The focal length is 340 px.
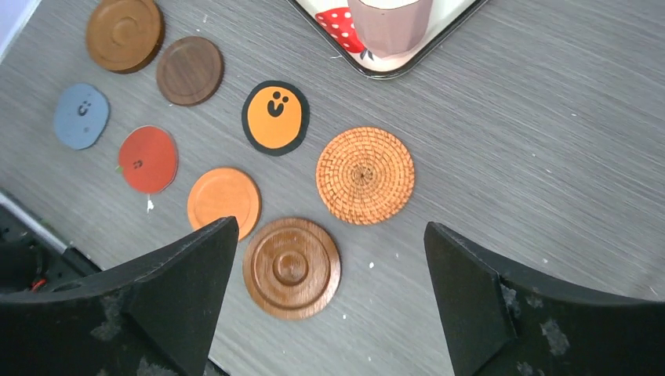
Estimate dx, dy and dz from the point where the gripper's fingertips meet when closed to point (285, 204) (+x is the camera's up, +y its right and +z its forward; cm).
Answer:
(0.0, -5.2, 23.6)

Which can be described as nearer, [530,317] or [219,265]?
[530,317]

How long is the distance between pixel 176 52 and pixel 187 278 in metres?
0.409

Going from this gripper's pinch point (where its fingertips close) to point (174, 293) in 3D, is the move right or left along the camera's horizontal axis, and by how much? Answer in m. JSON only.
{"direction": "left", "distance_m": 0.042}

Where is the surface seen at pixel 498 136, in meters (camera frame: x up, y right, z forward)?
(0.056, 0.173, 0.357)

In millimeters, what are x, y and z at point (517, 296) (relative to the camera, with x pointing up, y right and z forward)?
(-24, 40, 74)

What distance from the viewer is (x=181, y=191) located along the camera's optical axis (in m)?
0.408

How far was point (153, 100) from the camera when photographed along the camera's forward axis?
42.8cm

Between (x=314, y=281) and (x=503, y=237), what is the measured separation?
20.2cm

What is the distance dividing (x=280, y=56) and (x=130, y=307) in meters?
0.382

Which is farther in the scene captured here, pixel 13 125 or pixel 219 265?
pixel 13 125

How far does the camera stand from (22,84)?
0.465 metres

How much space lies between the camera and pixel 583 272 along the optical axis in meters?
0.329

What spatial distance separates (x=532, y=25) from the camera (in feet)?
1.191

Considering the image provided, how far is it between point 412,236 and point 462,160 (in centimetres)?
9.6

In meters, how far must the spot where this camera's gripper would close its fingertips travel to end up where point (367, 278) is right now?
0.230

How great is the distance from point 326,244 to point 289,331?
0.345 ft

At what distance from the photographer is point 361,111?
1.258 feet

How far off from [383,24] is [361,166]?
0.467 ft

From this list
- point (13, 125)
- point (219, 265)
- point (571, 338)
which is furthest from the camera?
point (13, 125)

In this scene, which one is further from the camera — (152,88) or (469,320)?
(152,88)

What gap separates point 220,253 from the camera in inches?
5.17

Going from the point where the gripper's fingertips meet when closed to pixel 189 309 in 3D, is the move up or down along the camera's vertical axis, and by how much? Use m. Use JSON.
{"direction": "down", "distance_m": 0.020}

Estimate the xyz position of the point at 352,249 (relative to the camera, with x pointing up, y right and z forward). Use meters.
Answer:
(-0.065, 0.019, 0.368)

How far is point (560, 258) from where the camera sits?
13.15 inches

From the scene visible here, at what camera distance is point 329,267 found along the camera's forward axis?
1.182 feet

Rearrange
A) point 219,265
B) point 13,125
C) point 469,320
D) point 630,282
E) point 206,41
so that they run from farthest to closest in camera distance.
point 13,125, point 206,41, point 630,282, point 219,265, point 469,320
